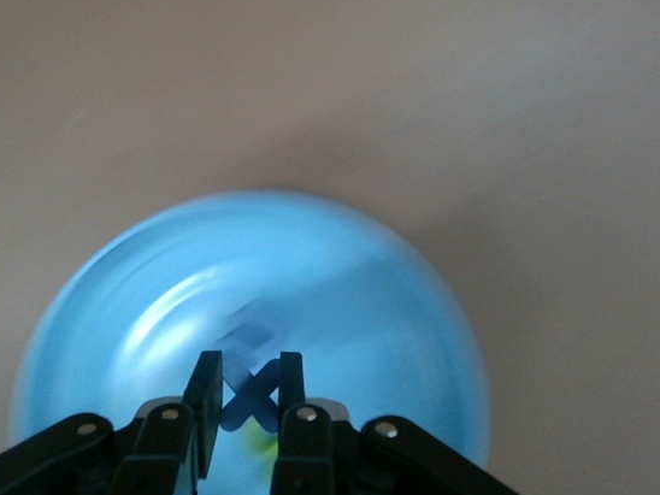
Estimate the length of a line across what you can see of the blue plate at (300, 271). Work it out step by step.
Physical size ≈ 19.6 cm
Edges: (47, 311), (471, 332)
Size in the image = √((471 − 47)² + (332 − 311)²) = 425 px
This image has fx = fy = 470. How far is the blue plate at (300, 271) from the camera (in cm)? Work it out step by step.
Depth = focal length × physical size / size in the image = 470 × 19.6 / 425 = 21.7 cm
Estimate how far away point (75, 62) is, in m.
0.226
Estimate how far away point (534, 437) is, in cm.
22.6
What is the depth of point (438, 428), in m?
0.213
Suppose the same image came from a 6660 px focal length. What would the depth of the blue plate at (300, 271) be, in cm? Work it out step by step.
Depth = focal length × physical size / size in the image = 6660 × 19.6 / 425 = 307.1 cm
